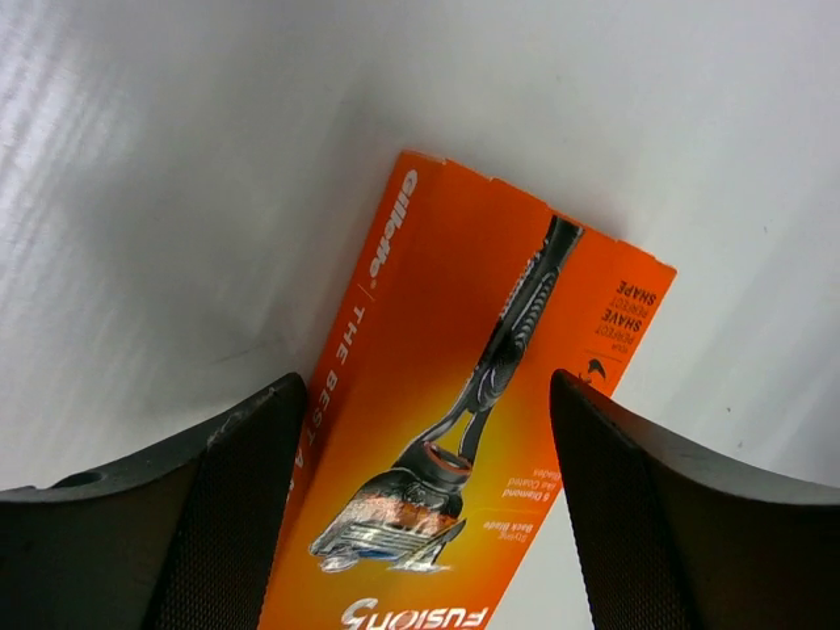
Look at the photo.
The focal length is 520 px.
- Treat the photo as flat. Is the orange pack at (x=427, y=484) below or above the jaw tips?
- Below.
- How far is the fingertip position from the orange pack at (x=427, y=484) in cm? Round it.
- 3 cm.
